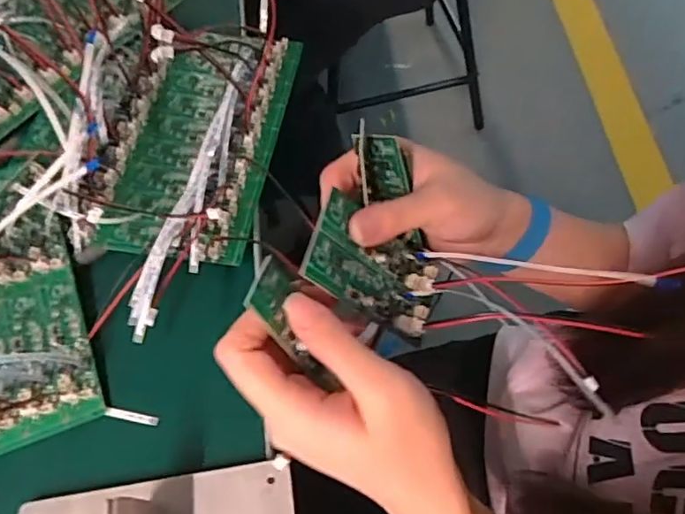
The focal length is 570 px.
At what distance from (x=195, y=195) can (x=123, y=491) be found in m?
0.17

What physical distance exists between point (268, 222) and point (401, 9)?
447 millimetres

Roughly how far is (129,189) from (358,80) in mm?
1017

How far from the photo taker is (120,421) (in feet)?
1.09

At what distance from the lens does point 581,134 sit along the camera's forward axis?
6.102ft

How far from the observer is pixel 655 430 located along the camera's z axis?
0.886ft

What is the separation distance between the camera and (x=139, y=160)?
0.40 metres

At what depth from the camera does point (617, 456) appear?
0.947 feet

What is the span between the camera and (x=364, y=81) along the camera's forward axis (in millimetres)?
1329

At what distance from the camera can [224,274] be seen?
0.36 meters

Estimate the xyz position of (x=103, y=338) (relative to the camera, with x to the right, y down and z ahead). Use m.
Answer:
(-0.144, 0.049, 0.353)

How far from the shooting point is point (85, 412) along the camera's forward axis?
1.088 ft

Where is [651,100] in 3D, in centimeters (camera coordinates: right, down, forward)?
(68.2, -34.4, 123.9)

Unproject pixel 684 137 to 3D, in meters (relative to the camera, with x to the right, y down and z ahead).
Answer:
(0.751, -0.261, 1.229)

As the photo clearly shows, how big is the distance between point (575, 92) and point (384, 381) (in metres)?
1.84

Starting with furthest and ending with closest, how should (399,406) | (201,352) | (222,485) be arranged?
(201,352) → (222,485) → (399,406)

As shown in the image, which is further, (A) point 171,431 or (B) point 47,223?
(B) point 47,223

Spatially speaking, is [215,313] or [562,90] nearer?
[215,313]

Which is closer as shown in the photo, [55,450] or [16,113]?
[55,450]

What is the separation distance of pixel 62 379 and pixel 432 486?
224 millimetres

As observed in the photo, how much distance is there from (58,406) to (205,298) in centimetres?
10.0

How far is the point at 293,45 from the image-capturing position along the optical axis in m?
0.45

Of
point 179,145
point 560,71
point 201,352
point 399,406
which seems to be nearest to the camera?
point 399,406
